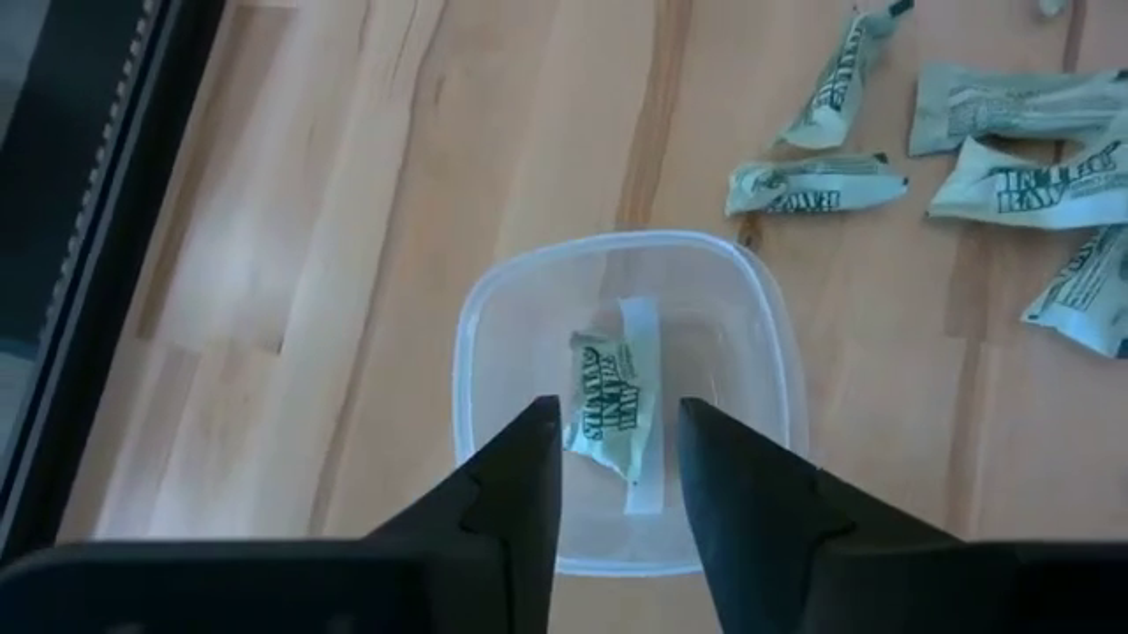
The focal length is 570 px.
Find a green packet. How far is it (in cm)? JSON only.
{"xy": [852, 182], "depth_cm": 17.5}
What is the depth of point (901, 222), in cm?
18.0
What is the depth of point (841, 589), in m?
0.053
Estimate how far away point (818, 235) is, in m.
0.187
